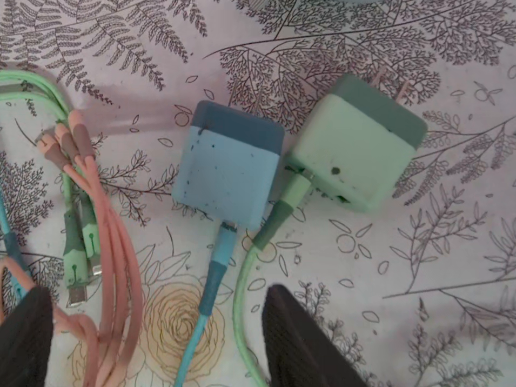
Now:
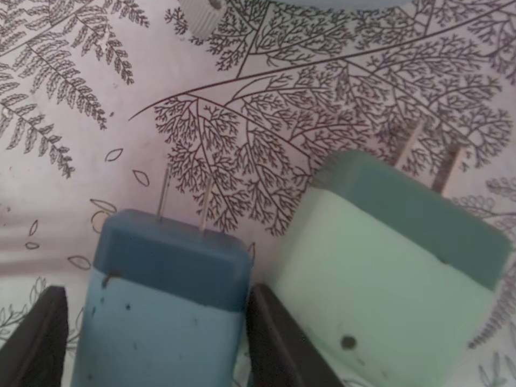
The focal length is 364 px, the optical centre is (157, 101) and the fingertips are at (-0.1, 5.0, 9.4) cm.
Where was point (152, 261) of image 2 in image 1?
[227, 123]
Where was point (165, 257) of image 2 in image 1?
[235, 122]
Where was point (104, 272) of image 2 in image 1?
[199, 127]
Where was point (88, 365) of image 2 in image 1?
[187, 176]
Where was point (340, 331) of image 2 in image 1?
[331, 165]
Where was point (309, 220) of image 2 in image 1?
[317, 112]
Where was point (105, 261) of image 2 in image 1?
[200, 121]
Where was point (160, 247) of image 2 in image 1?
[233, 115]
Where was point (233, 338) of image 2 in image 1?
[273, 167]
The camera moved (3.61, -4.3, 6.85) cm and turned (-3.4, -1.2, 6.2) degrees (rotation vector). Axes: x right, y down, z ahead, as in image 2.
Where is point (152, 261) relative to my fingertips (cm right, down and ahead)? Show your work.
Match in image 1: (227, 123)
Lens distortion: small
With the camera's turn undone = (227, 123) rotated by (3.4, 1.2, -6.2) degrees = (236, 93)
Shift in y = 93 - 261 = -168 px
Pixels from centre = 93 - 101 = -8 px
Depth = (focal length × move down - pixels from centre × move ahead) / shift = (364 × (-4.3) - (-8) × 6.85) / (-168) = (-1565.2 - (-54.8)) / (-168) = -1510.4 / (-168) = 9.0 cm
Right of the camera ≈ -0.1 cm
Down from the camera ≈ 3.7 cm
Offset = (right, down, depth) - fingertips = (-0.1, 3.7, 9.0) - (-0.1, 5.0, 9.4) = (0.0, -1.3, -0.4) cm
Would the fingertips close on that exact spot? maybe
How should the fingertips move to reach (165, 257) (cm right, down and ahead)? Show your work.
Match in image 1: (235, 122)
Lens distortion: small
With the camera's turn undone = (235, 122) rotated by (3.4, 1.2, -6.2) degrees = (244, 91)
Shift in y = 91 - 257 = -166 px
Pixels from centre = 91 - 101 = -10 px
Depth = (focal length × move down - pixels from centre × move ahead) / shift = (364 × (-4.3) - (-10) × 6.85) / (-166) = (-1565.2 - (-68.5)) / (-166) = -1496.7 / (-166) = 9.0 cm
Right of the camera ≈ 0.2 cm
Down from the camera ≈ 3.6 cm
Offset = (right, down, depth) - fingertips = (0.2, 3.6, 9.0) - (-0.1, 5.0, 9.4) = (0.3, -1.4, -0.4) cm
Would the fingertips close on that exact spot? maybe
